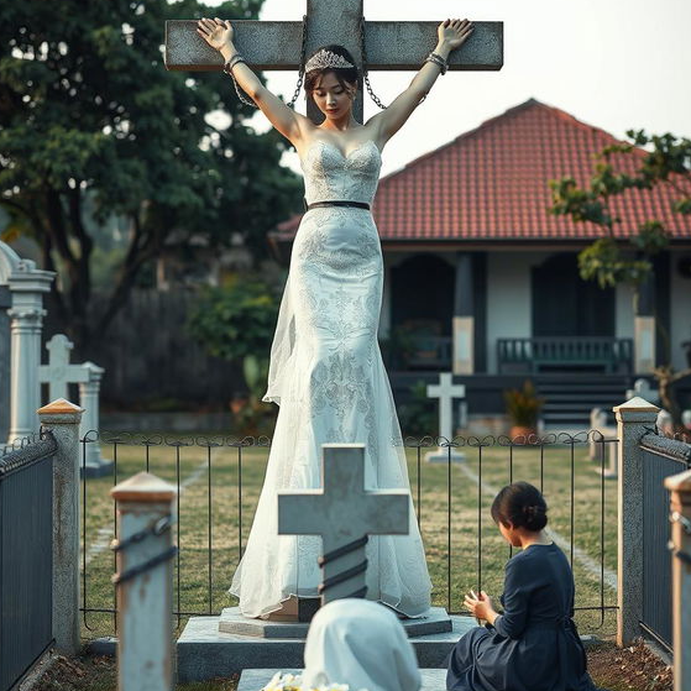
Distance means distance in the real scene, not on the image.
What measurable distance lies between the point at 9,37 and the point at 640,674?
65.3ft

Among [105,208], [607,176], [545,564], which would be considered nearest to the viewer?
[545,564]

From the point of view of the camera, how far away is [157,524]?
4.12 metres

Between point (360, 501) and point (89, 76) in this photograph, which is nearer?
point (360, 501)

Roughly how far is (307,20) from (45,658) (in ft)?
11.7

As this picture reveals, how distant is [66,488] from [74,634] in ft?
2.66

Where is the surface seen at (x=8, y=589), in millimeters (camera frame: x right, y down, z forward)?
(-1523, 1099, 5790)

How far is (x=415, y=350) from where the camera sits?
2699cm

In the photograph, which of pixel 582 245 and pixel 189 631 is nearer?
pixel 189 631

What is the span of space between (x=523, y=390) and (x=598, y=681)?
18.5 meters

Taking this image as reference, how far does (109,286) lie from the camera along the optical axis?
41.4m

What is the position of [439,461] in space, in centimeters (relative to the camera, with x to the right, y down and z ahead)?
(141, 174, 1929)

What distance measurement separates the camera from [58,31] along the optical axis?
906 inches

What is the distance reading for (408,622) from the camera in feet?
20.2

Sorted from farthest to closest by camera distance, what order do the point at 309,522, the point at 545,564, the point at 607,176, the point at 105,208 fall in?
the point at 105,208, the point at 607,176, the point at 545,564, the point at 309,522

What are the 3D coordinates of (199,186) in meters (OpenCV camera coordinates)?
(-2.85, -3.12, 25.13)

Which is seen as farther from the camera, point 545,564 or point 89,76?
point 89,76

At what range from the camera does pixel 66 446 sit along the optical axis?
7017 mm

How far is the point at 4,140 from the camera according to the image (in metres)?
22.3

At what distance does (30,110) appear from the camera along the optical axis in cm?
2391

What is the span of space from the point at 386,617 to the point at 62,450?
3369mm

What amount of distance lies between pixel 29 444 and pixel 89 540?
501 cm

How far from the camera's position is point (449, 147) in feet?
96.7
